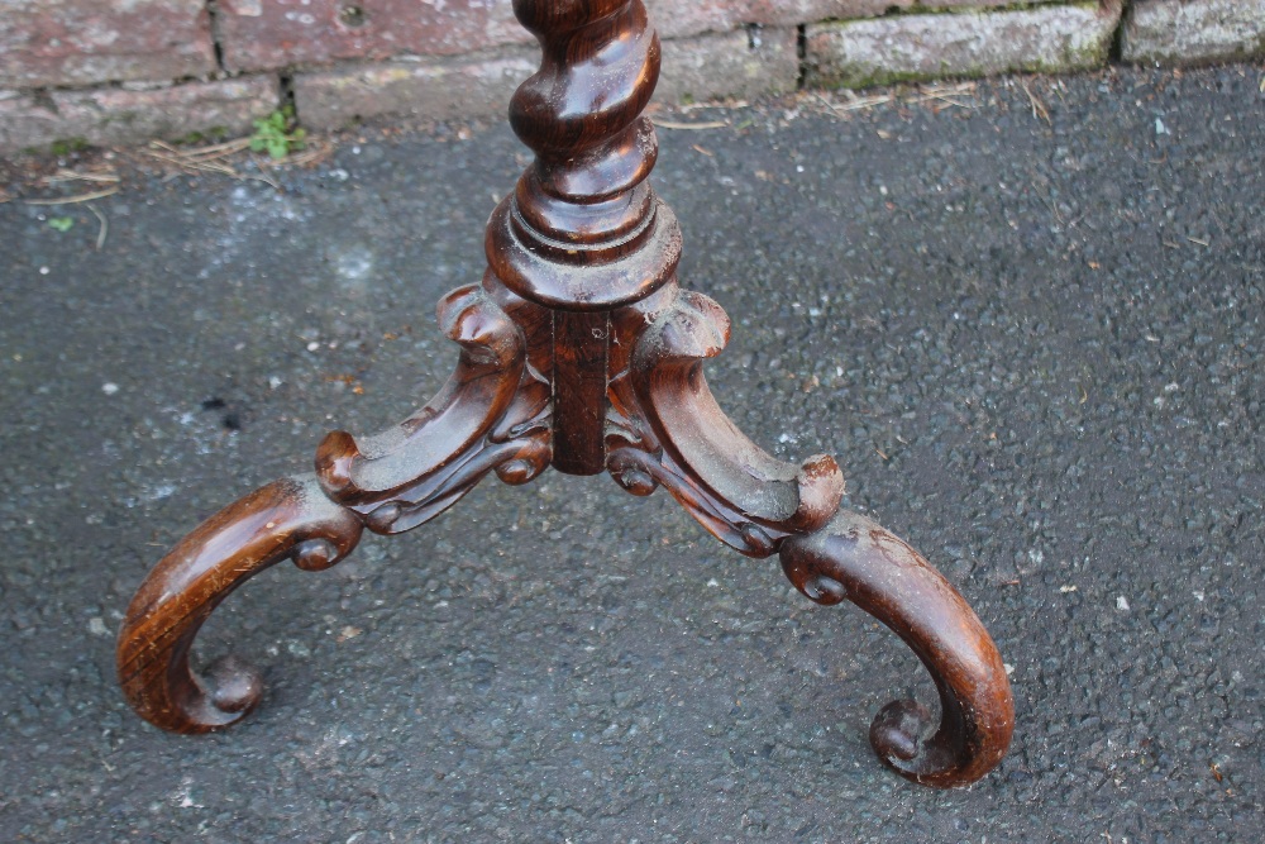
Input: From end to end, how long is the red brick seen at [521, 61]? (in mm) No need to be exact. Leave out the unit.
Output: 228
Input: How much does the dry twig seen at [75, 198] measure along its longest side? (in mm) No need to be exact. Leave out the unit.
Output: 40
Input: Say the depth of the red brick seen at [521, 61]. (in mm) No need to be exact. Leave out the unit.
Output: 893
Input: For this image, determine the depth of the scrolled foot seen at [929, 635]. (in mm) No need to be exact. Leave out the unit.
Output: 619
Input: What distance separates the dry twig seen at [75, 198] from the camera? (in mm) No need to be exact. Leave out the unit.
Output: 854
